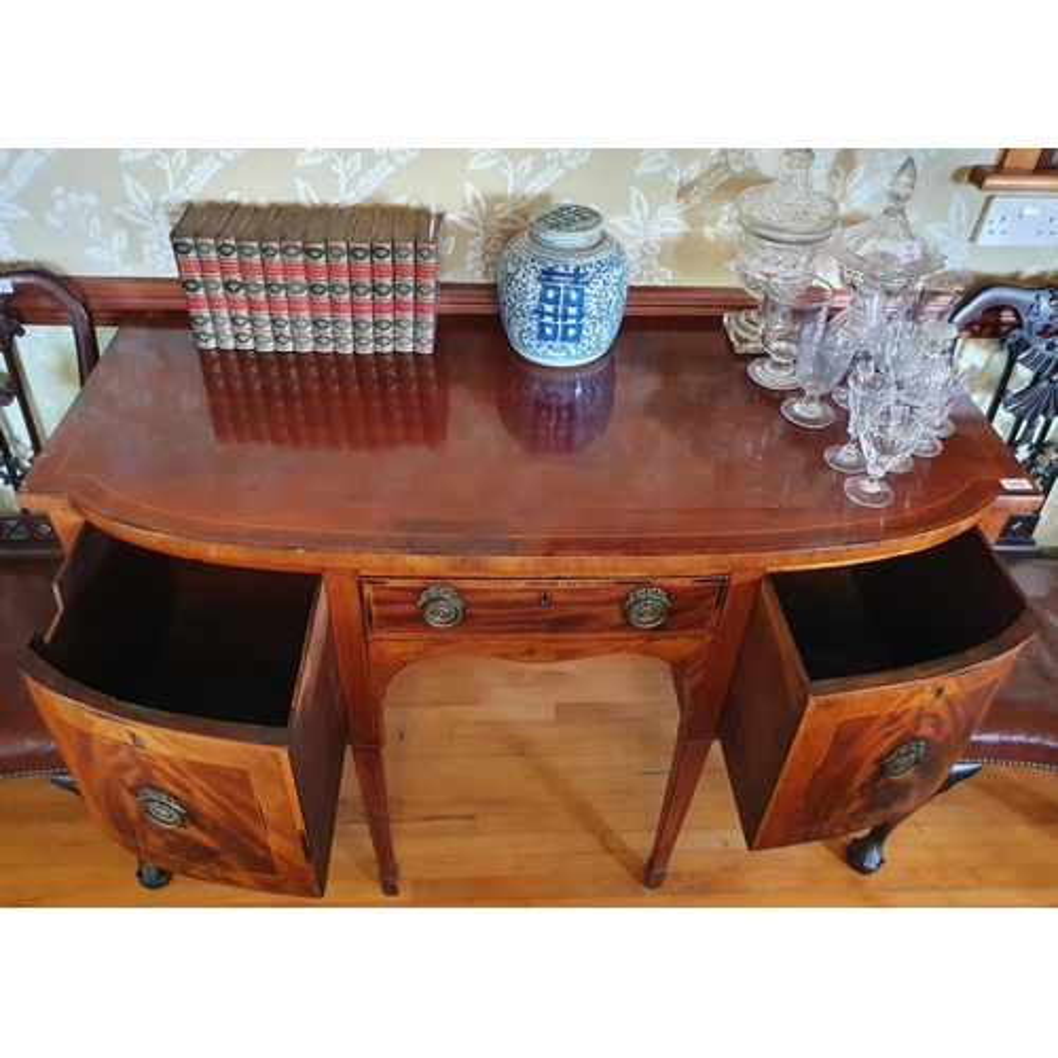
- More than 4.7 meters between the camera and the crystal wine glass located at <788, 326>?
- No.
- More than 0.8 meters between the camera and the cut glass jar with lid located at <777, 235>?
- Yes.
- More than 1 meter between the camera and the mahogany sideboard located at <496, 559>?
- Yes.
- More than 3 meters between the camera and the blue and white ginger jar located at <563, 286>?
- No.
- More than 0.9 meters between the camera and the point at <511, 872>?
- Yes.
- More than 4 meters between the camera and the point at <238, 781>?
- No.
